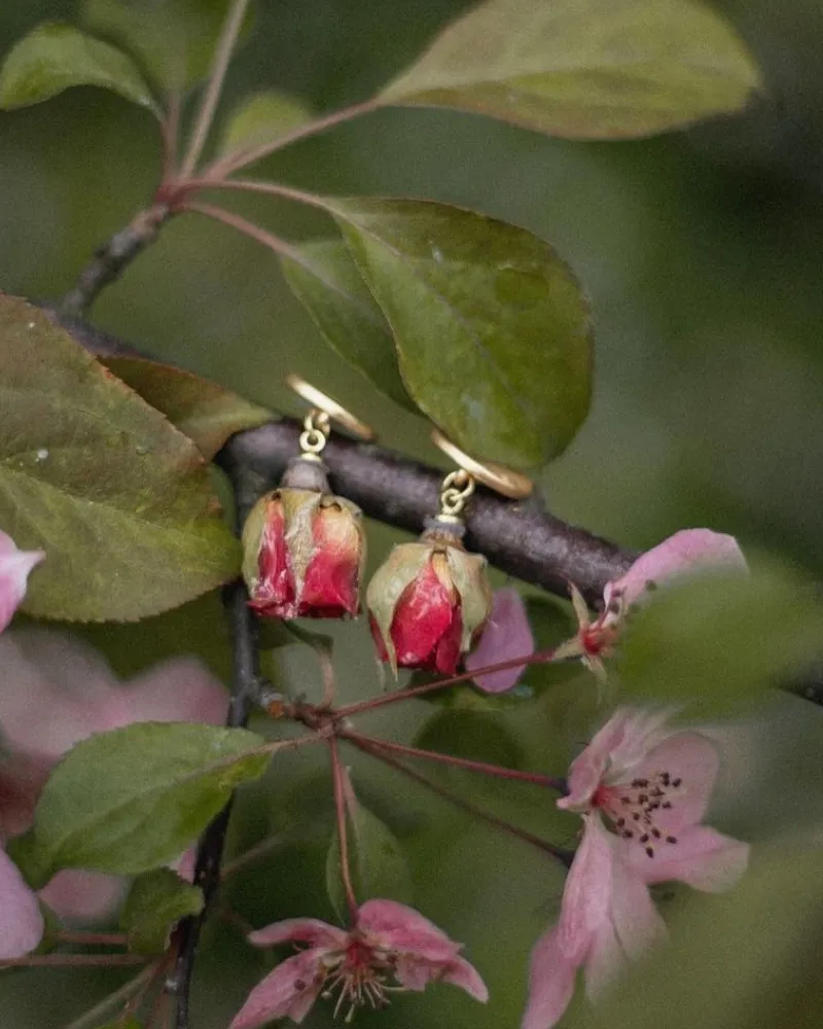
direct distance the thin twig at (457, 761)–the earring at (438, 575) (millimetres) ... 22
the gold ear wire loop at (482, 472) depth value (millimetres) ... 218
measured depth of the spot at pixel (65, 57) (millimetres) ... 230
